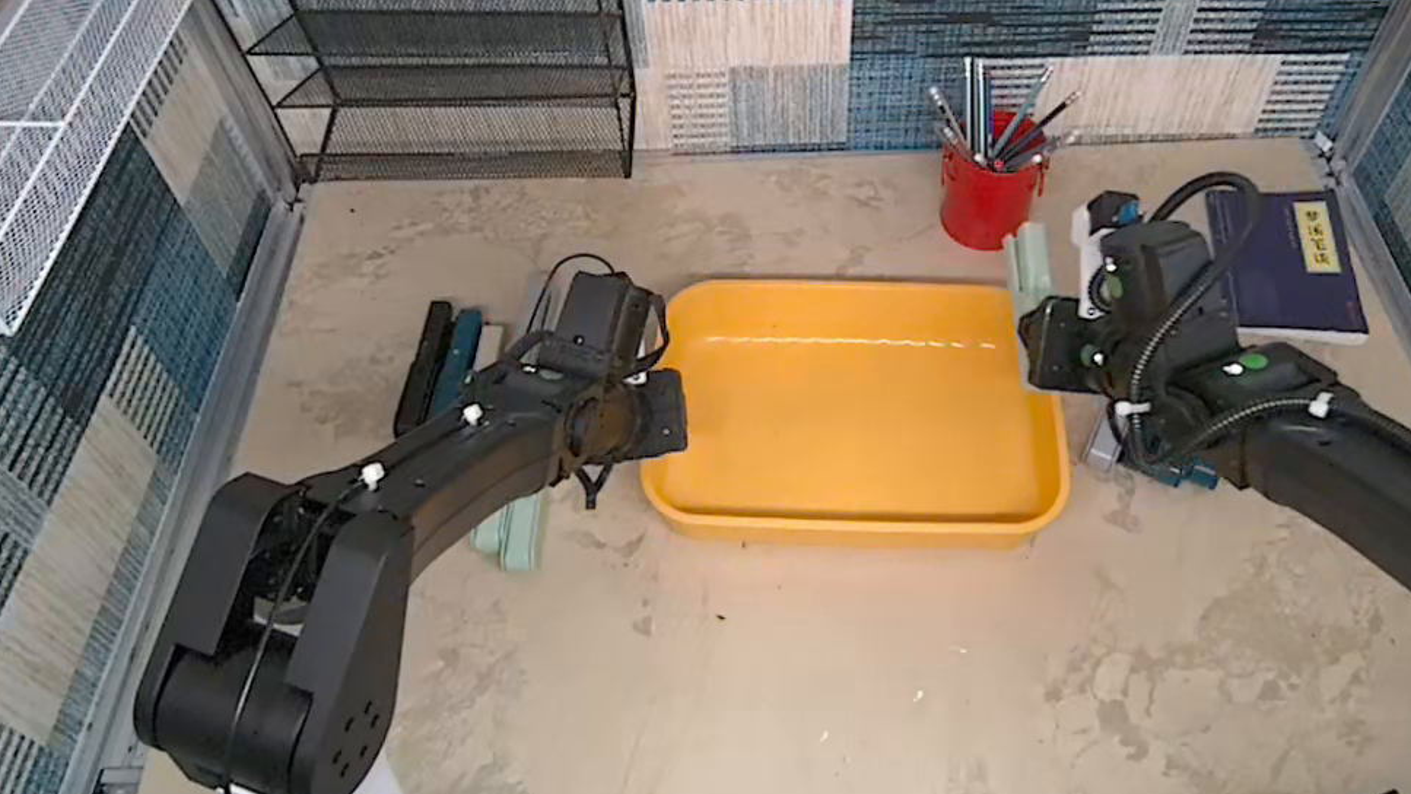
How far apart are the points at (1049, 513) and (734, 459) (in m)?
0.28
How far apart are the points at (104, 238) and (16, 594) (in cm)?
29.2
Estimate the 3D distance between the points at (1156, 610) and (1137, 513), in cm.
8.7
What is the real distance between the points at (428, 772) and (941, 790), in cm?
38.5
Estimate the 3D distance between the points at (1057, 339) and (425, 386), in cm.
57.0
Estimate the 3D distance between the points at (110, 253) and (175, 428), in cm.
19.4
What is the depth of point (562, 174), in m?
1.23
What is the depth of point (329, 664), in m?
0.47
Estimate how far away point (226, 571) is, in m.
0.49
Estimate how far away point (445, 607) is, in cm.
91.4
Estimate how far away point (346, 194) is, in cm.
120.6
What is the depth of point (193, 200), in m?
1.09
